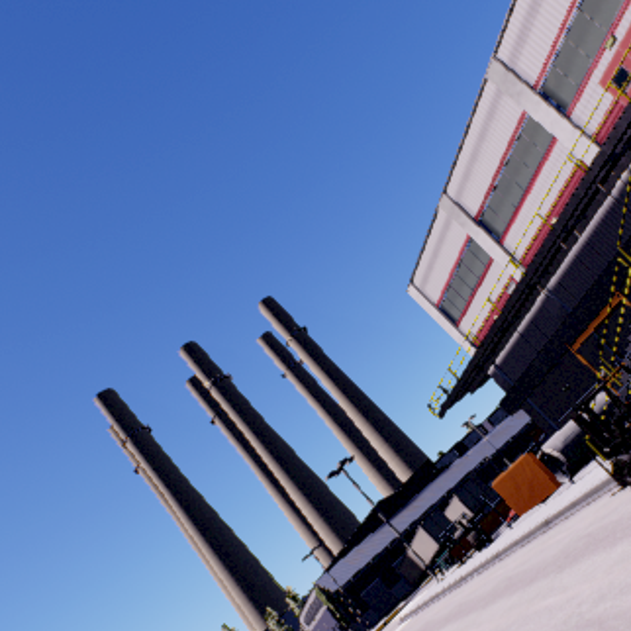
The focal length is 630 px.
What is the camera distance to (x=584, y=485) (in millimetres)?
19144

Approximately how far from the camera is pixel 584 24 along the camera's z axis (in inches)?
907

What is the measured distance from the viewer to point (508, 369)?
119 feet

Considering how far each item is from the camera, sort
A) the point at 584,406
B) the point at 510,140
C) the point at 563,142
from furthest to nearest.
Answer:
the point at 510,140, the point at 563,142, the point at 584,406

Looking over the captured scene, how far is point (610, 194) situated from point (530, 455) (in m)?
10.8

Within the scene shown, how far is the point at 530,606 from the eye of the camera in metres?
11.6

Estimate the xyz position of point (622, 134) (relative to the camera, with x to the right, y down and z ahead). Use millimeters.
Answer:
(10290, -5967, 20083)

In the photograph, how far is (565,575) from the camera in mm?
11413

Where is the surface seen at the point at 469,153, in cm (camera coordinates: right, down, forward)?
(782, -782, 3077)

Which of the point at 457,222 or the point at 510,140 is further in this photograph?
the point at 457,222

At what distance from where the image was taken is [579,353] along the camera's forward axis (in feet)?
92.5

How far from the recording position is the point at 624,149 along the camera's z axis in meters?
22.4

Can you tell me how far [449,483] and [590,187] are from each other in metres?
54.8

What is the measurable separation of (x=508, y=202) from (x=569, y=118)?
18.9 feet

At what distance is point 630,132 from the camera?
21467 millimetres

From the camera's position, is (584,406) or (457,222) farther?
(457,222)

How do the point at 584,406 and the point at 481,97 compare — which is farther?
the point at 481,97

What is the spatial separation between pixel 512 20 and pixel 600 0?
13.0ft

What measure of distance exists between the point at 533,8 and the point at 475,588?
22.3 meters

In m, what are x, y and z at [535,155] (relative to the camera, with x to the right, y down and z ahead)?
(10.07, -7.07, 27.60)

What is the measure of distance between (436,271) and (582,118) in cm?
1431

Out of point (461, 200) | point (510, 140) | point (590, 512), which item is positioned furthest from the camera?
point (461, 200)

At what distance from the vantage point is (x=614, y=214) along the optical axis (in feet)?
83.3
